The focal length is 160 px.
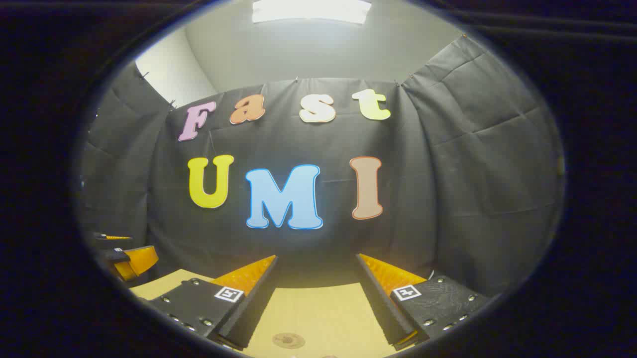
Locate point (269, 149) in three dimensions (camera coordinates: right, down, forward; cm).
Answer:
(-19.5, -22.4, 68.3)

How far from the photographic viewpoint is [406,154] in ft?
2.170

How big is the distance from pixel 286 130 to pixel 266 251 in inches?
24.61

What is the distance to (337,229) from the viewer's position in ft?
2.141

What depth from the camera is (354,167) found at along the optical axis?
66.8 centimetres

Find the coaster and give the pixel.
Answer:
[288,340]

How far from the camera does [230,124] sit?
0.706m

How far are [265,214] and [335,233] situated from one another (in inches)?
12.11

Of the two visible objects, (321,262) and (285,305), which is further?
(321,262)

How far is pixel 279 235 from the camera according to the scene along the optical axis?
656 mm

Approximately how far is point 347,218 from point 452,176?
532 mm

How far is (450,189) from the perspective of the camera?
1.776 ft

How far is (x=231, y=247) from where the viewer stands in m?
0.657

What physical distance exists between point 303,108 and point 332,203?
545 mm

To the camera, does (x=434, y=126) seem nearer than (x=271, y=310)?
No

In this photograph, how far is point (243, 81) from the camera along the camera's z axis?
4.370 ft

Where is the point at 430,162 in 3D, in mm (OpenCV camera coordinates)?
(567, -176, 641)

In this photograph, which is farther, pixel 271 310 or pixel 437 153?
pixel 437 153
